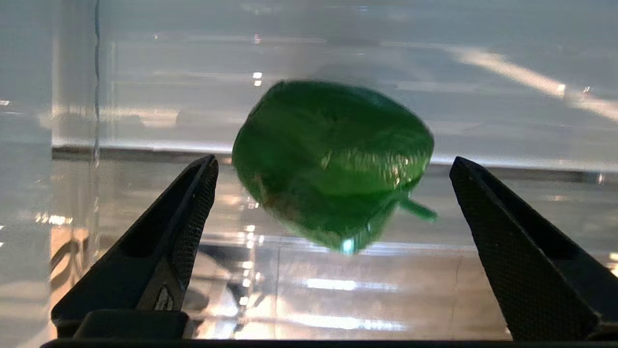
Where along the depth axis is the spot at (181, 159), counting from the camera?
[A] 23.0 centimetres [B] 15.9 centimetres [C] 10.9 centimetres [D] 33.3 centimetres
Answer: [A]
